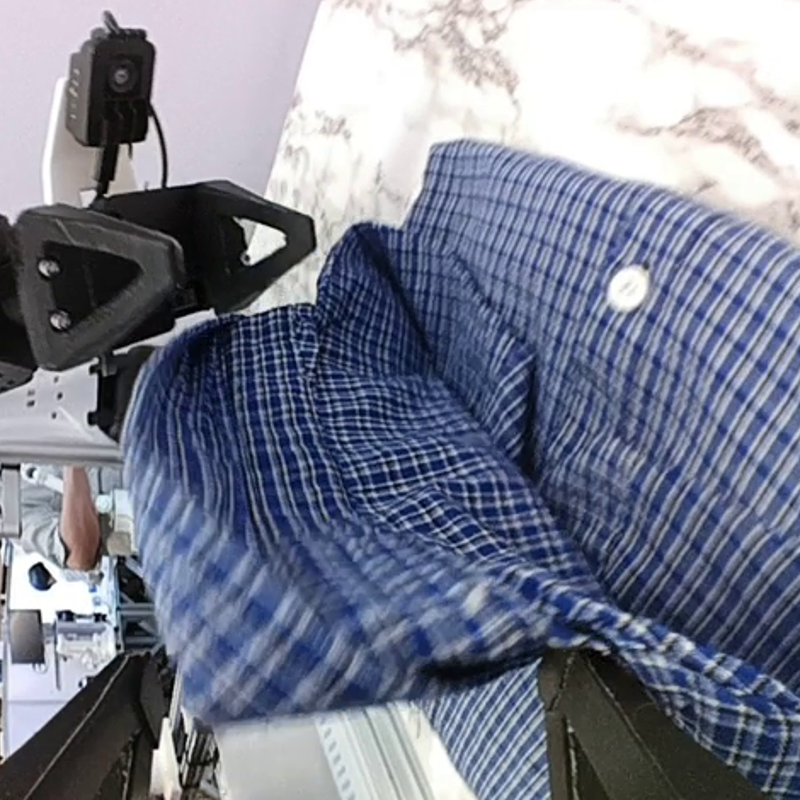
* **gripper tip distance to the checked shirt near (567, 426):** 0.109m
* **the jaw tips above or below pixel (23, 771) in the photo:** above
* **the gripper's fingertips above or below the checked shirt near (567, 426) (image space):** below
